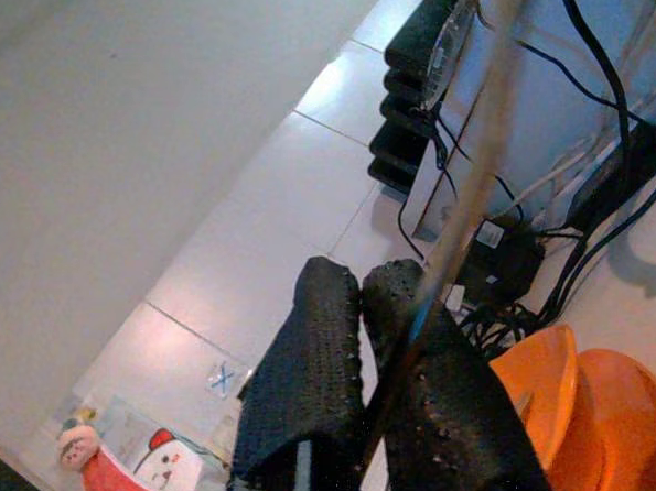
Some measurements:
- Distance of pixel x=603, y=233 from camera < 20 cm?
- no
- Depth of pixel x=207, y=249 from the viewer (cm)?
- Depth: 92.4 cm.
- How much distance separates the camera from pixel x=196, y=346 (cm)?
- Estimated at 86.1 cm.
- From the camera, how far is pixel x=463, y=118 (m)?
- About 0.542 m.
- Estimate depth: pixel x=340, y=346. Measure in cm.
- Maybe 6.6 cm.
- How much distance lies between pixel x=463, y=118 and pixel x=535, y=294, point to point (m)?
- I'd say 0.259 m.
